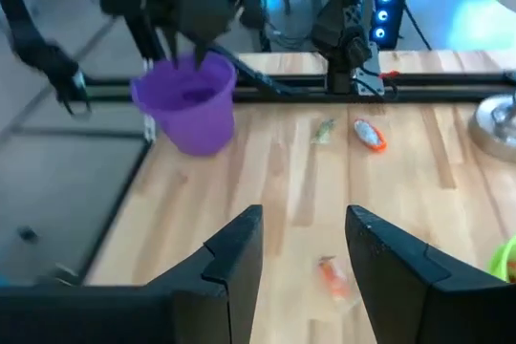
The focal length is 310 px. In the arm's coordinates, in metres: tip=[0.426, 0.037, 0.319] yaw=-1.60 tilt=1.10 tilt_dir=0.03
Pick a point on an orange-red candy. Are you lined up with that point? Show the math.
Orange-red candy: at (333, 277)
Going straight down, the gripper lands: below the picture
Error right in the picture ≈ 0.022 m
Error up in the picture ≈ 0.112 m
Picture right, in the arm's axes = (cos(yaw), sin(yaw)) = (cos(-1.60), sin(-1.60)) = (-0.029, -1.000)
Picture up, in the arm's axes = (-sin(yaw), cos(yaw)) = (1.000, -0.029)
Move = error right * picture right + error up * picture up = 0.022 * (-0.029, -1.000) + 0.112 * (1.000, -0.029) = (0.111, -0.025) m
New position = tip + move = (0.426, 0.037) + (0.111, -0.025) = (0.537, 0.012) m
Length of the move = sqrt(0.111^2 + (-0.025)^2) = 0.114 m
Lined up (within 0.02 m)? 0.114 >= 0.02, so no
